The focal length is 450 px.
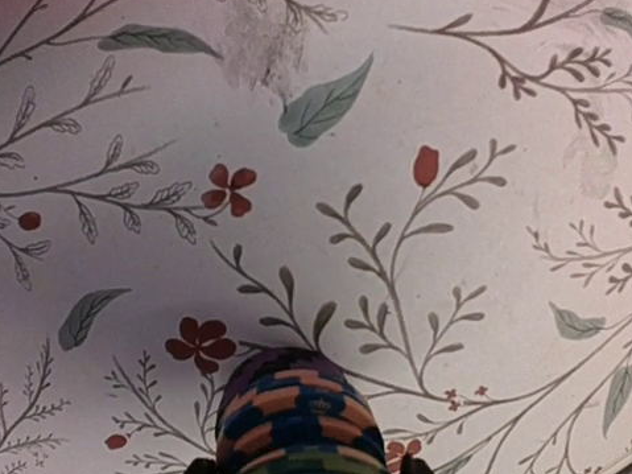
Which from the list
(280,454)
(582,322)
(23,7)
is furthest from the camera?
(582,322)

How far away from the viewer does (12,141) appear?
0.110 meters

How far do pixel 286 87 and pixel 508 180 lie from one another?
6.9 cm

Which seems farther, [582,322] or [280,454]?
[582,322]

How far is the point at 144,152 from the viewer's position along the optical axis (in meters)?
0.115

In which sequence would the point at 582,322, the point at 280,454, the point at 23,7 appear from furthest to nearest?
the point at 582,322 > the point at 23,7 > the point at 280,454

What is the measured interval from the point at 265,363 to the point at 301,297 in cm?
2.1

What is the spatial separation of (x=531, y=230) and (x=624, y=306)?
0.179ft

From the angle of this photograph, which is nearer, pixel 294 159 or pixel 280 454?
pixel 280 454

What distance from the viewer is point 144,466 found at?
0.437 feet

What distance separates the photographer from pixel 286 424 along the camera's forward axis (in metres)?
0.085

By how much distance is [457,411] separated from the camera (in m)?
0.137

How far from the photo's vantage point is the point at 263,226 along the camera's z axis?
12.1cm

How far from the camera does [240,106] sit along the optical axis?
0.114m

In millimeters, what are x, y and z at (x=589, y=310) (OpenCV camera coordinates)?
(94, 25, 135)

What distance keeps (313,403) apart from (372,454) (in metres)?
0.017

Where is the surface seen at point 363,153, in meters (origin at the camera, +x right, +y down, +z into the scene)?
(0.013, -0.022, 0.119)

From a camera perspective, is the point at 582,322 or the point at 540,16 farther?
the point at 582,322

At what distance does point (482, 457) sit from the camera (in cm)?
14.3

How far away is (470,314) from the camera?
0.429ft

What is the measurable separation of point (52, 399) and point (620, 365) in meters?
0.207

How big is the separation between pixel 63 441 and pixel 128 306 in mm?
62

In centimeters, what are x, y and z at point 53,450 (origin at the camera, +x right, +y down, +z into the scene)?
(-9.4, 7.6, 13.0)
